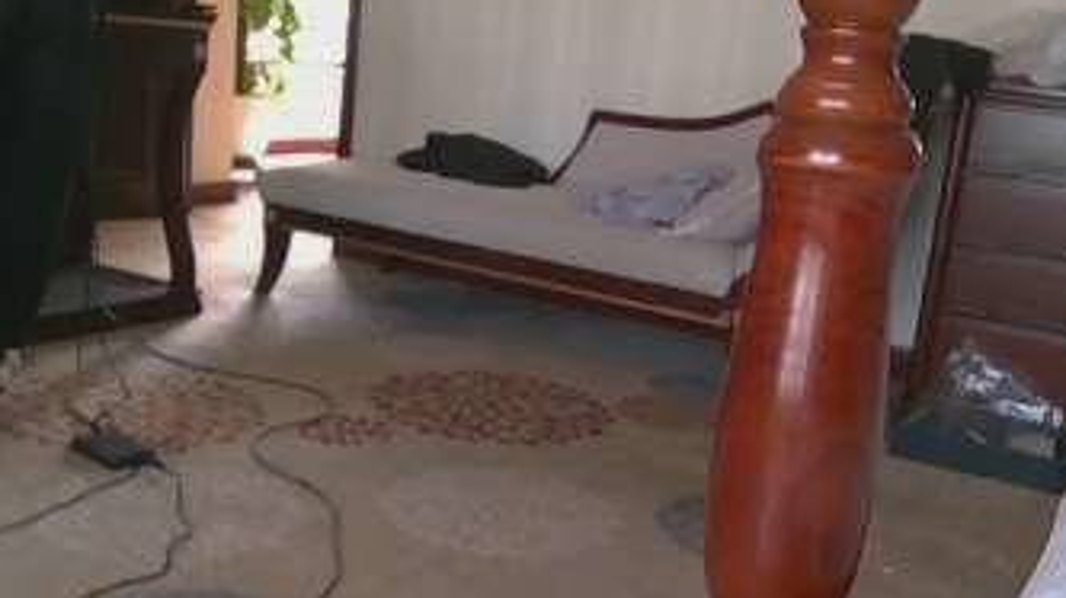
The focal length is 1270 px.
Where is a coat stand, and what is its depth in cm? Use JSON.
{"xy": [824, 247], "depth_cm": 68.1}
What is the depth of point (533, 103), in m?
4.077
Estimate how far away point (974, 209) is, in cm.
313.3
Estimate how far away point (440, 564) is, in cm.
208.0
